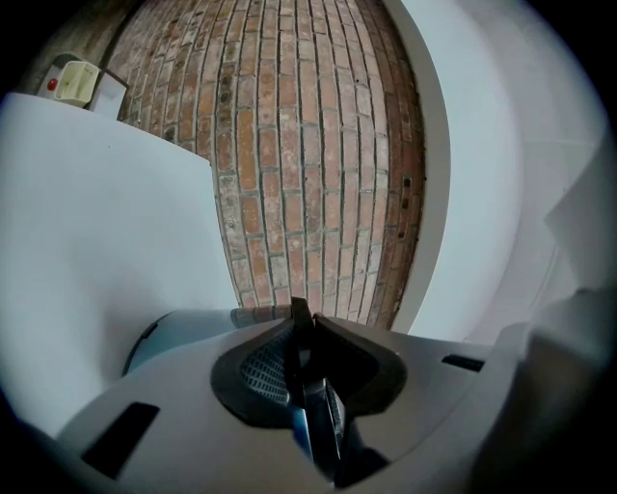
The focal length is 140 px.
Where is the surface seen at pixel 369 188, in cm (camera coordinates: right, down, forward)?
(20.2, -17.7, 41.5)

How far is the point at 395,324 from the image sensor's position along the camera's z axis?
569mm

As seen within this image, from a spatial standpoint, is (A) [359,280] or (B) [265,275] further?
(A) [359,280]

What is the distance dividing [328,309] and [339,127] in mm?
614

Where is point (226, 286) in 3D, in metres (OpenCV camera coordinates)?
(-0.224, 0.116, 0.379)

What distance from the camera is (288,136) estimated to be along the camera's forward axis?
1.090 ft

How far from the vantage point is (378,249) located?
0.488 meters

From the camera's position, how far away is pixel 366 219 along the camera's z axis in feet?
1.460

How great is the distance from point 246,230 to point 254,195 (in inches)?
3.84

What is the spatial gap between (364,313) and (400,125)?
0.746 metres

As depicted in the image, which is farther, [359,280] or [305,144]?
[359,280]

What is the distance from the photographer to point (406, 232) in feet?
1.602

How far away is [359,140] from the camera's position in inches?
14.32

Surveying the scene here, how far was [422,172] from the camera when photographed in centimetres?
42.3

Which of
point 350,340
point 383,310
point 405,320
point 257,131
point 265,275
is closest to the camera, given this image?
point 350,340

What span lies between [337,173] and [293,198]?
14.7 centimetres

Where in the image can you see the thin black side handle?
[316,415]

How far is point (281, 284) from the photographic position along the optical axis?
461 millimetres
